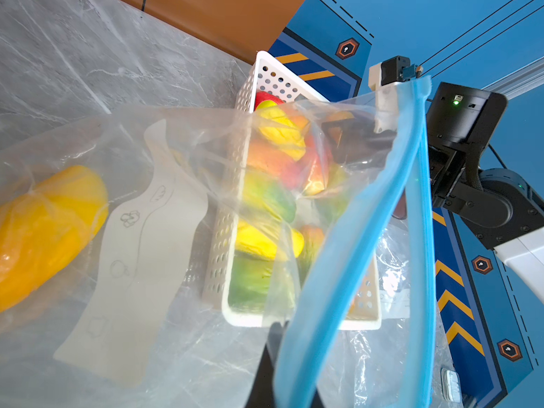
Depth estimate for the surface at 144,300, please. Roughly is fine. It's roughly 255 mm from the lens.
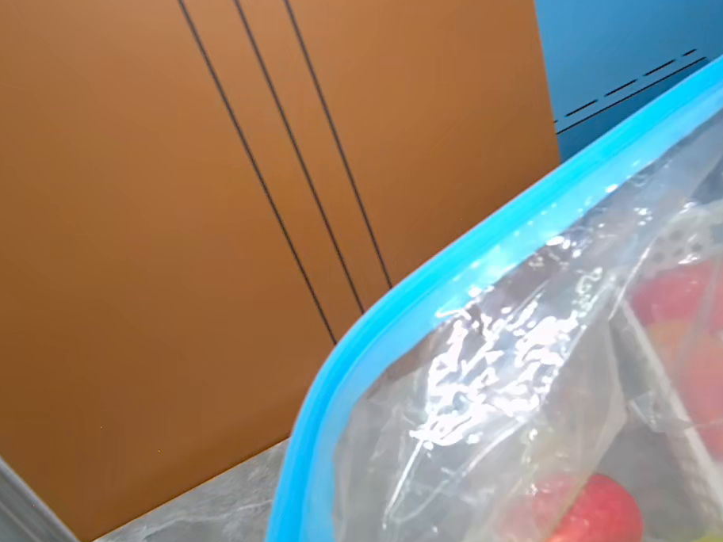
Depth estimate for the surface at 346,302, please. Roughly is fine. It's roughly 528 mm from the lens.
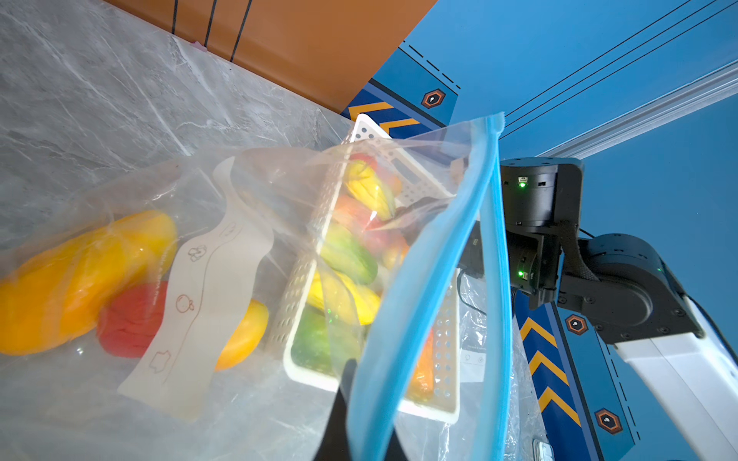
Depth estimate for the surface at 621,222, please. Roughly is fine. It's roughly 619 mm from the lens.
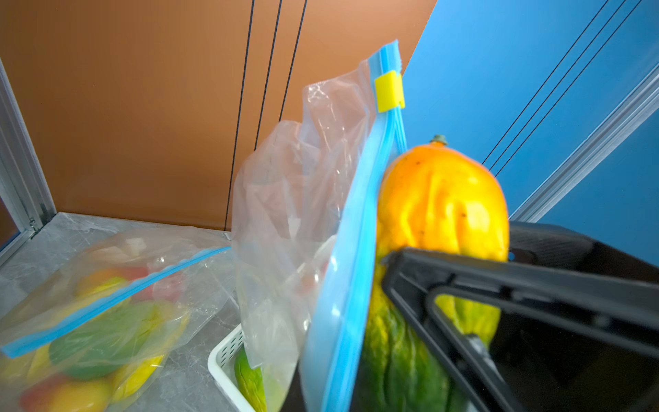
Depth estimate for the surface at 567,46, please. Roughly is fine. It's roughly 454 mm from the lens.
